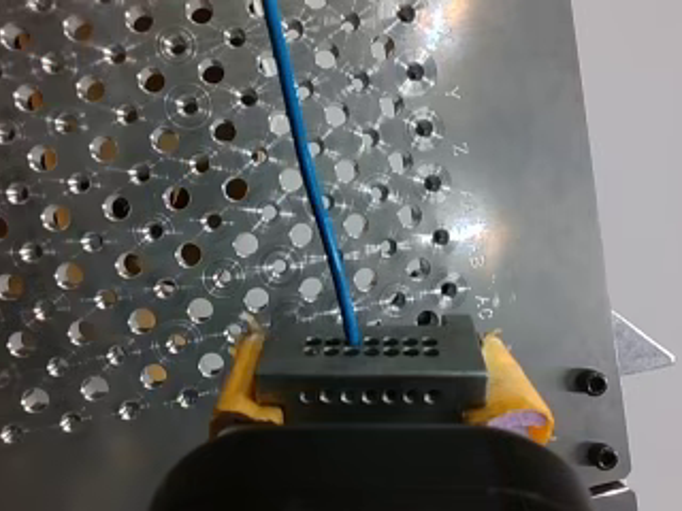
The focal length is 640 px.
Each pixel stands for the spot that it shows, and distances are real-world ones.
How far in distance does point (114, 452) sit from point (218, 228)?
8.7 cm

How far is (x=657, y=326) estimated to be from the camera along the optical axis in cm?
26.5

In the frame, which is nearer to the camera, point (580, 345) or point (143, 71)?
point (143, 71)

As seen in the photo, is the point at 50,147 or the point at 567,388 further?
the point at 567,388

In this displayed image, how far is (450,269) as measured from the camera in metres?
0.236

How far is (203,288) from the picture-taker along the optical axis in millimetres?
227

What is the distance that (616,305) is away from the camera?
262 mm

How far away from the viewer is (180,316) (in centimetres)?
22.7

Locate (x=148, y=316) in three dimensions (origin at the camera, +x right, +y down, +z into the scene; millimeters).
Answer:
(-67, 21, 225)

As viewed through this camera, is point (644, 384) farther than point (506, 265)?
Yes

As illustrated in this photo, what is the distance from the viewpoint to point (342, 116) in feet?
0.755

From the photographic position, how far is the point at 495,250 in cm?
23.8

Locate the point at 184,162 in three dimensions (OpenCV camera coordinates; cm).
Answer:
(-5.4, -3.2, 22.4)

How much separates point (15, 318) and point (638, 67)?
0.819 feet

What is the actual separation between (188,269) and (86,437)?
0.069 metres

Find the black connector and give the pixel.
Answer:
(369,369)

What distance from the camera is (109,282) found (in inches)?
8.80

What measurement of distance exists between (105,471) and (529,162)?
189mm
